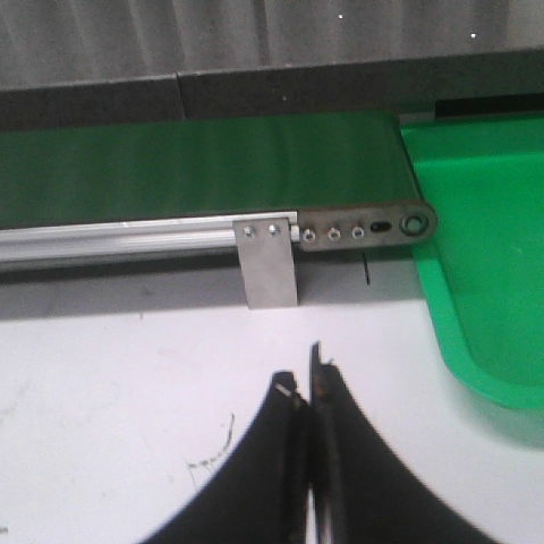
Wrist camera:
the green tray at pixel (541, 269) sideways correction ... 159 mm right
forward gap from the fingertips along the gripper's axis to the green tray at pixel (541, 269) ... 254 mm
